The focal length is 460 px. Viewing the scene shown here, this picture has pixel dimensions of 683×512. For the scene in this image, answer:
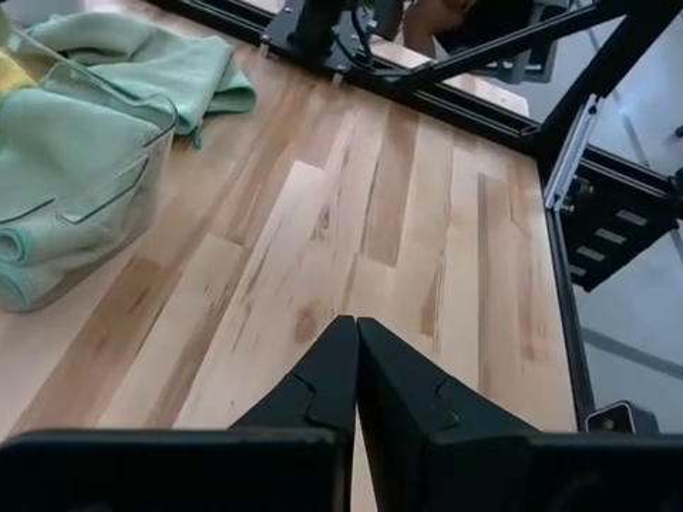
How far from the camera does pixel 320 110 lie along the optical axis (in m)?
0.59

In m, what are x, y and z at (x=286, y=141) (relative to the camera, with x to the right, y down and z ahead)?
(-0.063, -0.130, 0.524)

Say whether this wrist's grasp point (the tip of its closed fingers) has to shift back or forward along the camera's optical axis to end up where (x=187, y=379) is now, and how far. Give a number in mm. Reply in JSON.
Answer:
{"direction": "forward", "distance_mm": 209}

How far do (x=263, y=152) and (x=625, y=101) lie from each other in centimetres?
369.6

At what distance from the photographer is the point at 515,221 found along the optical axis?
57.0 cm

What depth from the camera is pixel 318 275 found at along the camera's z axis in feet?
1.36

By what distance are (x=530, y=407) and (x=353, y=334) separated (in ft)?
1.20

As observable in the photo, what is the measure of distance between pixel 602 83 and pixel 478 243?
0.28 m

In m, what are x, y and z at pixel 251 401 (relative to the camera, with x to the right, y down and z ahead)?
(-0.065, 0.104, 0.325)

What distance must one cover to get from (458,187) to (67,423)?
0.47 metres

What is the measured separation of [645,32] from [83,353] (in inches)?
26.29

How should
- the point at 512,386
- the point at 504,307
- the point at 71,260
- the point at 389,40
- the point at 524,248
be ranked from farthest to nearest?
the point at 389,40 > the point at 524,248 > the point at 504,307 > the point at 512,386 > the point at 71,260

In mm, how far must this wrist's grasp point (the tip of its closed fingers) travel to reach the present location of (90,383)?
261

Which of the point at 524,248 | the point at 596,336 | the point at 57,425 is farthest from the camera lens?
the point at 596,336

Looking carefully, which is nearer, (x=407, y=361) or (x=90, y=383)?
(x=407, y=361)

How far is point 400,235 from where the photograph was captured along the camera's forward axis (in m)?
0.48

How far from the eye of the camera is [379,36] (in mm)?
683

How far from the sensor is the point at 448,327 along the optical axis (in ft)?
1.40

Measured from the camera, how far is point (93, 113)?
0.33m

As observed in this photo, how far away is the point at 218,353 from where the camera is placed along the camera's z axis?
1.112 ft

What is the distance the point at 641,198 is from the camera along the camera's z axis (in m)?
0.69

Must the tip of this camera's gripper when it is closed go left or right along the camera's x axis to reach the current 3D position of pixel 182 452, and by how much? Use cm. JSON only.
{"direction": "left", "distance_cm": 1.7}

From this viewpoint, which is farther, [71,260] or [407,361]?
[71,260]

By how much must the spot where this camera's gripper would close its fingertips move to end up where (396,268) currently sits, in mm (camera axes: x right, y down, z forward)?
(48, -8, 344)

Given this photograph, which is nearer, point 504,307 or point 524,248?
point 504,307

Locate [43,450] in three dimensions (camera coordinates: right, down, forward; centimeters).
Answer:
(-2.1, 1.4, 3.2)

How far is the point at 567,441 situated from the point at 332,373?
0.04 meters
